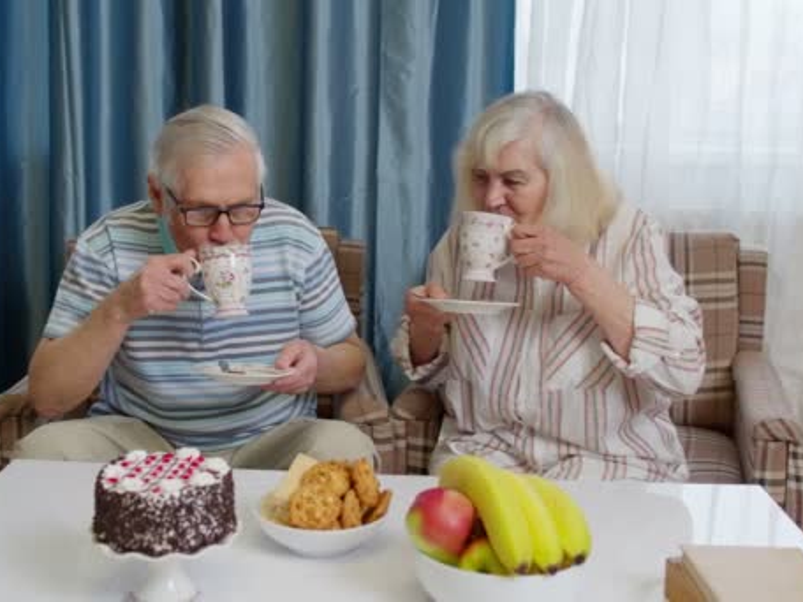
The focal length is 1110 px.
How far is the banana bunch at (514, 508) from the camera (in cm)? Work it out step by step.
Edges: (462, 455), (553, 572)
Physical size ≈ 15.1 cm
Size in the image = √((553 - 462)² + (572 - 455)²) = 148 px
Distance = focal length × physical size / size in the image = 1110 × 15.1 / 148 = 113.2 cm
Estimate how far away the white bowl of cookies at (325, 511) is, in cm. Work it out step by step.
Edges: (257, 506), (390, 506)
Physical size ≈ 15.8 cm
Size in the image = 390 - 257 = 133 px
Distance = focal length × physical size / size in the image = 1110 × 15.8 / 133 = 131.9 cm
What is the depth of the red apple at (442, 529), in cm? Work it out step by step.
Edges: (444, 487), (444, 562)
Physical size ≈ 7.9 cm
Size in the image = 562 - 487 = 75 px
Distance = focal length × physical size / size in the image = 1110 × 7.9 / 75 = 116.9 cm
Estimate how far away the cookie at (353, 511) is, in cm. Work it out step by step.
Edges: (351, 488), (351, 528)
Physical size ≈ 4.6 cm
Size in the image = 528 - 488 = 40 px
Distance = focal length × physical size / size in the image = 1110 × 4.6 / 40 = 127.7 cm
